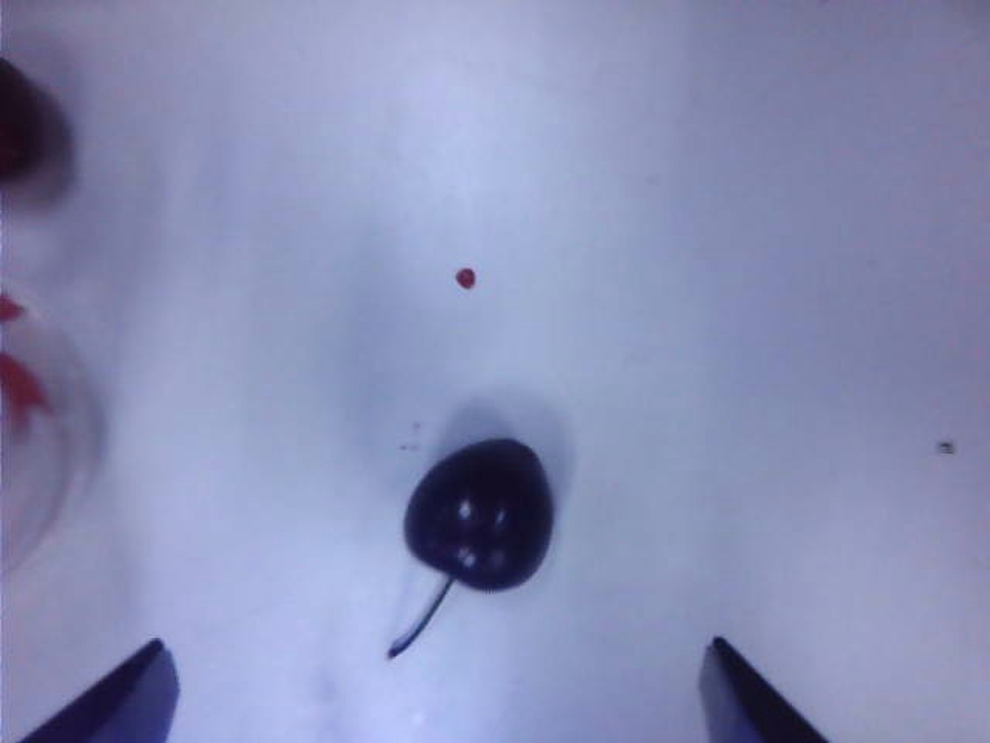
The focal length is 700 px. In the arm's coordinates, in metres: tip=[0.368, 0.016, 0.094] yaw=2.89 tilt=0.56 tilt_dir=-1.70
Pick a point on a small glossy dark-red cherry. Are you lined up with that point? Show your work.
Small glossy dark-red cherry: pixel (481, 514)
Where the gripper would land: (476, 562)
Offset right in the picture ≈ 0.001 m
Offset up in the picture ≈ 0.008 m
Picture right, in the arm's axes = (cos(yaw), sin(yaw)) = (cos(2.89), sin(2.89)) = (-0.969, 0.249)
Picture up, in the arm's axes = (-sin(yaw), cos(yaw)) = (-0.249, -0.969)
Move = offset right * picture right + offset up * picture up = 0.001 * (-0.969, 0.249) + 0.008 * (-0.249, -0.969) = (-0.003, -0.008) m
Target = tip + move = (0.368, 0.016) + (-0.003, -0.008) = (0.365, 0.008) m
Distance to move = sqrt((-0.003)^2 + (-0.008)^2) = 0.009 m
Lined up (within 0.02 m)? 0.009 < 0.02, so yes
